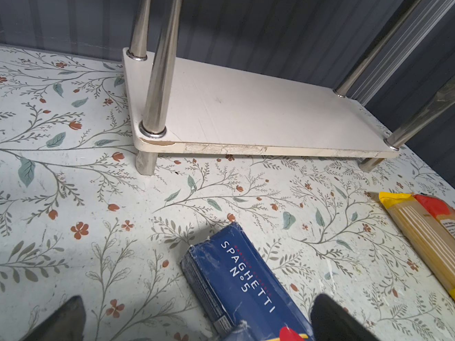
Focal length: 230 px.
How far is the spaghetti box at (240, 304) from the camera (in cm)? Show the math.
Physical size: about 7.3 cm
Opposite edges: (213, 324), (276, 279)
Size in the image = sqrt((276 - 213)^2 + (324 - 279)^2) = 77 px
Distance from the camera = focal length * physical size / size in the image = 230 * 7.3 / 77 = 21.8 cm
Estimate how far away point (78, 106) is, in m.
0.34
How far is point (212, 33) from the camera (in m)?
0.51
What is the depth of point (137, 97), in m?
0.28
